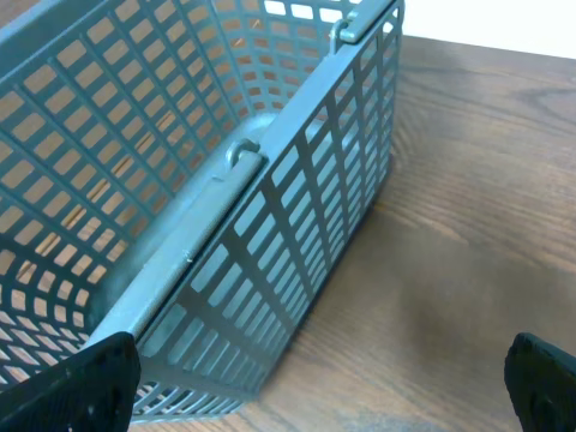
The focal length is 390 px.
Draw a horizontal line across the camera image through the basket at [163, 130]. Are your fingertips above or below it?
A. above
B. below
B. below
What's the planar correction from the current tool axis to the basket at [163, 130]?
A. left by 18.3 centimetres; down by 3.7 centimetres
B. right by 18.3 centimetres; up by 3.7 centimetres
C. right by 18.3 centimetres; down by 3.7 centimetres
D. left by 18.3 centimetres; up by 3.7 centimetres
A. left by 18.3 centimetres; down by 3.7 centimetres
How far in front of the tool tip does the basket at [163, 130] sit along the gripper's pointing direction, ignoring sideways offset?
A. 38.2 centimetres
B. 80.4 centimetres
A. 38.2 centimetres
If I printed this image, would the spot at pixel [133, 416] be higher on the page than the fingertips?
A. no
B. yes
A. no
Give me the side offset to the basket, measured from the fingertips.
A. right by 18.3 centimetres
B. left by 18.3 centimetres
B. left by 18.3 centimetres
